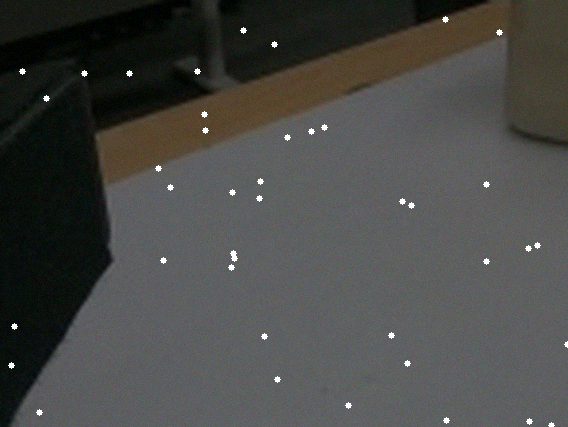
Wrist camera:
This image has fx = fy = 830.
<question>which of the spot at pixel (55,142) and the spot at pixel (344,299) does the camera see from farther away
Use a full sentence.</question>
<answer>Of the spot at pixel (55,142) and the spot at pixel (344,299), the one with the larger depth is the spot at pixel (344,299).</answer>
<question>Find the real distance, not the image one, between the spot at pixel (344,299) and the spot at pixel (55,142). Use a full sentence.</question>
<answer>The real-world distance between the spot at pixel (344,299) and the spot at pixel (55,142) is approximately 30.7 cm.</answer>
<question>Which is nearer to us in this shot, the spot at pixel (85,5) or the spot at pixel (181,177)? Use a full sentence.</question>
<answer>From the camera's viewpoint, the closer of the spot at pixel (85,5) and the spot at pixel (181,177) is the spot at pixel (181,177).</answer>
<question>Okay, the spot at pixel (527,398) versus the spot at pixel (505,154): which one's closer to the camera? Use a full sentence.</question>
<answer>In the depth comparison of the spot at pixel (527,398) and the spot at pixel (505,154), the closer one is the spot at pixel (527,398).</answer>
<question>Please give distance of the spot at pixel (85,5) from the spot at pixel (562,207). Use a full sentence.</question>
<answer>The spot at pixel (85,5) and the spot at pixel (562,207) sit about 151.6 cm from each other.</answer>
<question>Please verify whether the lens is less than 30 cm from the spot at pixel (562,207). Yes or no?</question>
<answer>No.</answer>
